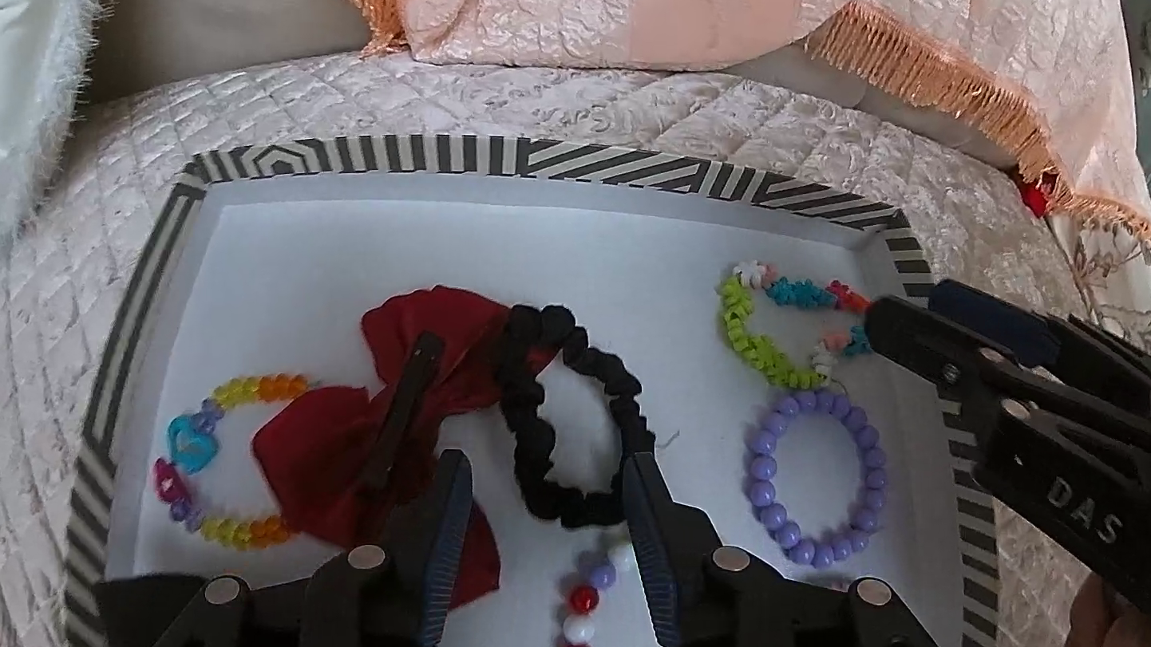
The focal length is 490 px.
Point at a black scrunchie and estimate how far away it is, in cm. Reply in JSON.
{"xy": [531, 327], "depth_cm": 15.2}
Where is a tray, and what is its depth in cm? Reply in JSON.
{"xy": [260, 269], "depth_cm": 17.8}
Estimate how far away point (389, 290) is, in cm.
17.9
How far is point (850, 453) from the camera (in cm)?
16.7
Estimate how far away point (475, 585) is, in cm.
13.5
